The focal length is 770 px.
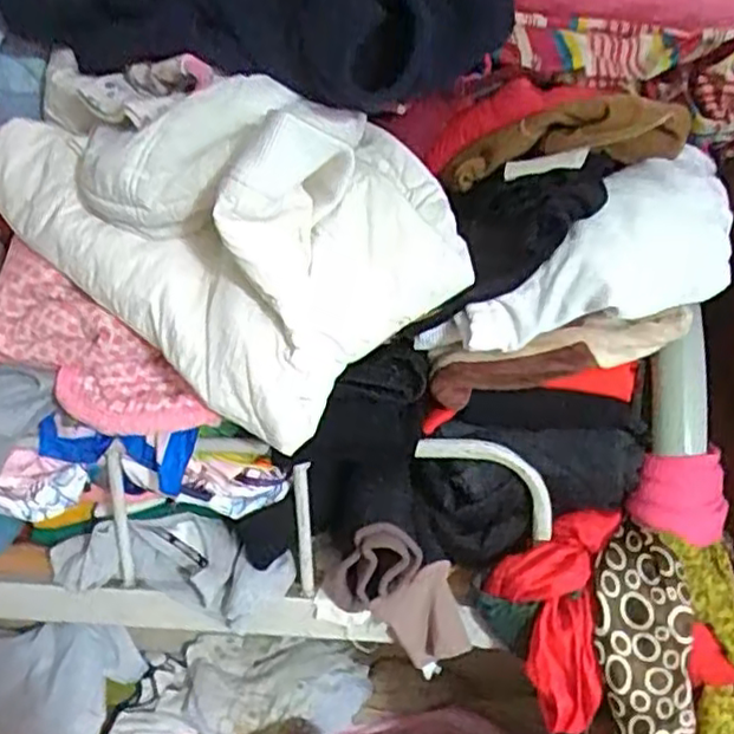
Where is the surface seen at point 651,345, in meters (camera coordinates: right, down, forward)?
(0.258, -0.019, 0.708)

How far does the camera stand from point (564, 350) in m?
0.705

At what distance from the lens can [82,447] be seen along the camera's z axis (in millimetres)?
824

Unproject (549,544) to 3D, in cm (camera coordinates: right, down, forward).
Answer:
(17.7, 17.3, 74.6)

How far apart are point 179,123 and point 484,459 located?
16.64 inches

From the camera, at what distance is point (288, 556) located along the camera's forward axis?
2.749 feet

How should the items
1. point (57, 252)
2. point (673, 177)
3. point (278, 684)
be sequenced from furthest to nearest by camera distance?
point (278, 684), point (57, 252), point (673, 177)

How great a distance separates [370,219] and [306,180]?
0.069 metres

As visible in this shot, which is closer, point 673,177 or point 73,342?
point 673,177

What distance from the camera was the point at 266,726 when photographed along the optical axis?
5.524 feet

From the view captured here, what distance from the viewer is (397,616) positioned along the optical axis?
77.9cm

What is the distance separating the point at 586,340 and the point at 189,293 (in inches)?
14.52

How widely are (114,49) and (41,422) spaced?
406mm

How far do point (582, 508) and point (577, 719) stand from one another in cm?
19.4

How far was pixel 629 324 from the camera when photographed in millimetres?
689

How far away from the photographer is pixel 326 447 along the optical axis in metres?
0.741

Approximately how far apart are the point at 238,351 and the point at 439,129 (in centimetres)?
31.4

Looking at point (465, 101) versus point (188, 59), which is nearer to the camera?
point (188, 59)

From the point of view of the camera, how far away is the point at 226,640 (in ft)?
6.125

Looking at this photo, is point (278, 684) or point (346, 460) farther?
point (278, 684)

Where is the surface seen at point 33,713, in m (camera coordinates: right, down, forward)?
(-0.825, 0.856, 1.841)

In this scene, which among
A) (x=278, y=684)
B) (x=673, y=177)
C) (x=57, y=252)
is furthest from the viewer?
(x=278, y=684)

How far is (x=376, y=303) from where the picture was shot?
0.711m
